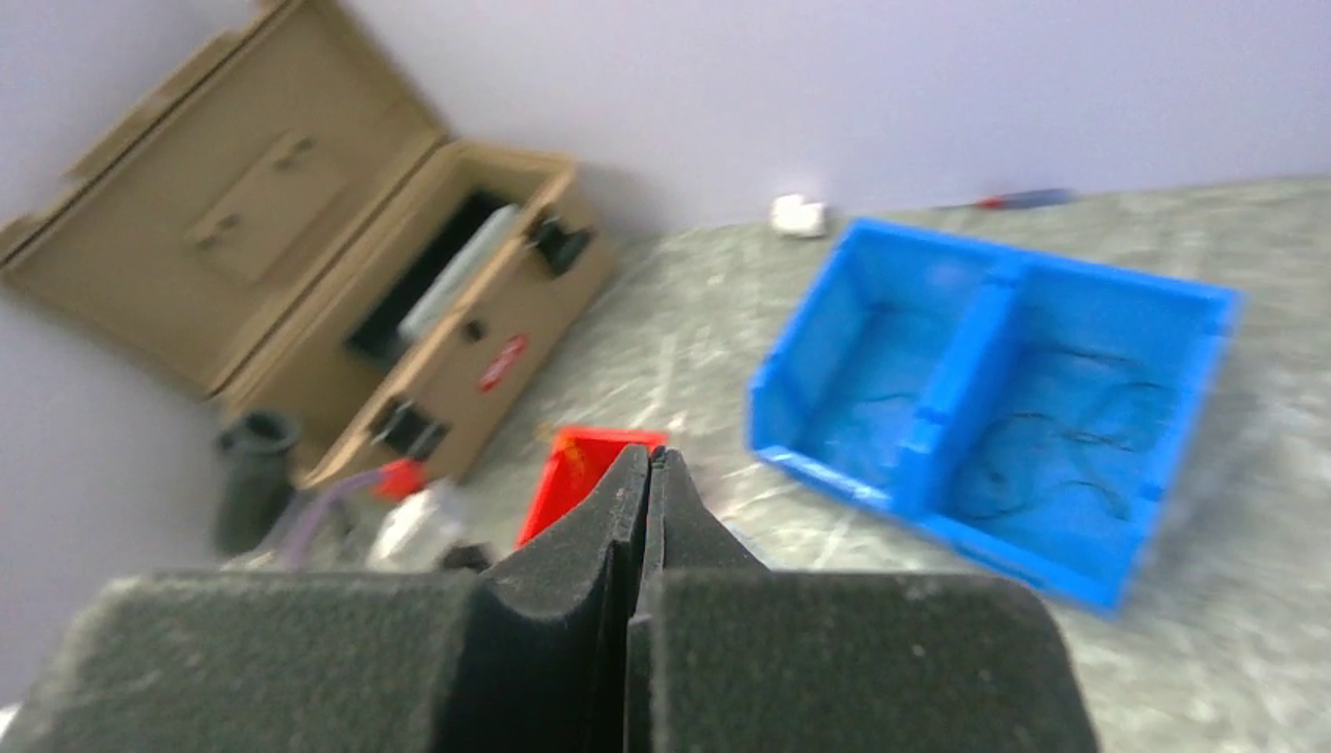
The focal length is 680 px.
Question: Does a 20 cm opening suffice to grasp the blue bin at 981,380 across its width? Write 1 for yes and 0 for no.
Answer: 0

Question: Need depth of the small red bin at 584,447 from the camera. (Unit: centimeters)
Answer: 69.7

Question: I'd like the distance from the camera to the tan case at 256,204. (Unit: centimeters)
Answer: 76.8

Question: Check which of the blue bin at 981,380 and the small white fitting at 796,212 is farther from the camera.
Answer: small white fitting

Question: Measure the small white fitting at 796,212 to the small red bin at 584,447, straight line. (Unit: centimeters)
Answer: 36.5

